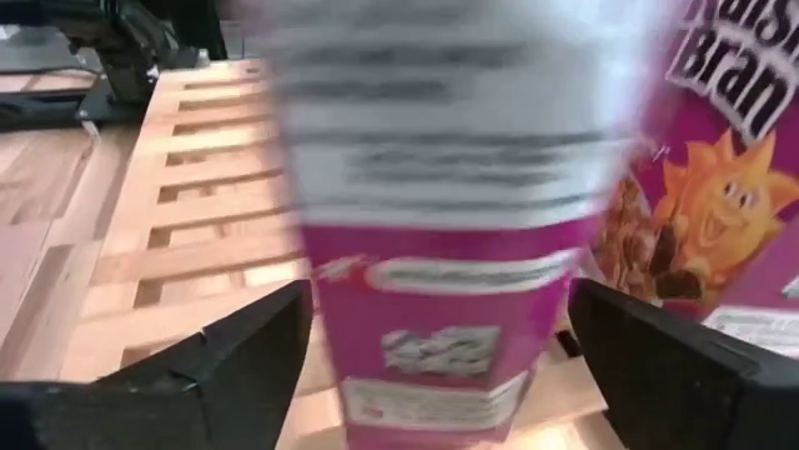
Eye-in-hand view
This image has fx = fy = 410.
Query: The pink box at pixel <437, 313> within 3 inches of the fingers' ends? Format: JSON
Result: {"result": true}
